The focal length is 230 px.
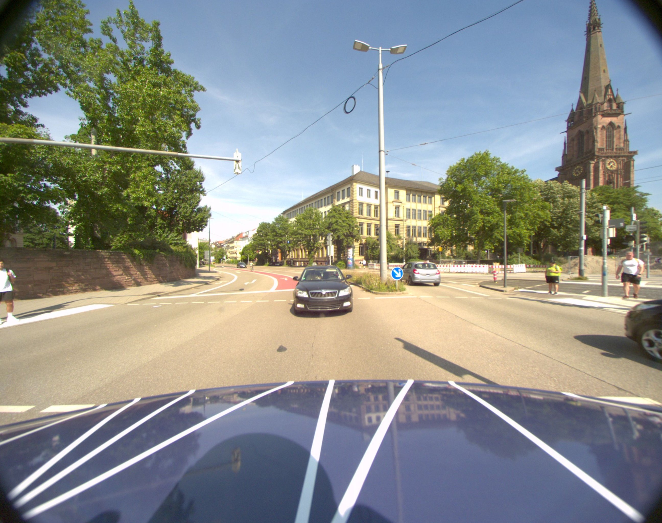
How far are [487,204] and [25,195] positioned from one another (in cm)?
4659

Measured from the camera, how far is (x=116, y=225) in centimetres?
1450

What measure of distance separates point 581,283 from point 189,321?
2237 cm

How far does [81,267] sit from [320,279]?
13.9 metres

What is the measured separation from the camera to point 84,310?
9.32 meters

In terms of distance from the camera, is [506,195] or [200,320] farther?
[506,195]

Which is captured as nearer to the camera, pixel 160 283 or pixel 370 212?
pixel 160 283

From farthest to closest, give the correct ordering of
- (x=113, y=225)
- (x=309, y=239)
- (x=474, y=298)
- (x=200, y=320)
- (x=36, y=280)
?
(x=309, y=239), (x=113, y=225), (x=36, y=280), (x=474, y=298), (x=200, y=320)

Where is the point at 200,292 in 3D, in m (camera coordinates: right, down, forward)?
(-8.37, 1.76, 14.74)

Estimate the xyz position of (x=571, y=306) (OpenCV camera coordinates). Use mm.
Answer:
(8637, 1526, 8391)

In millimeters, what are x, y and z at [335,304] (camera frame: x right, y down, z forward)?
(79, 1092, 6323)

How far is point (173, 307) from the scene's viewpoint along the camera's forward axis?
9.59 m

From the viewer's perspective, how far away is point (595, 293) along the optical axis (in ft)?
37.3

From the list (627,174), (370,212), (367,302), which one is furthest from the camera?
(627,174)

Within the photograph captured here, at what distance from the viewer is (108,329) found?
6.48 metres

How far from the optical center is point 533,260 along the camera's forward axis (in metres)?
42.5

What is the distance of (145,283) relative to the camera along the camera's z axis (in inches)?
654

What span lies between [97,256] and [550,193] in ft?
196

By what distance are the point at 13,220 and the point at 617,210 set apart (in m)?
87.5

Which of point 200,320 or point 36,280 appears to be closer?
point 200,320

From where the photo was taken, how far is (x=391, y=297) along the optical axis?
33.2ft

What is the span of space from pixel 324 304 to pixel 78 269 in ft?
47.5

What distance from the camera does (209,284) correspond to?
19890 millimetres
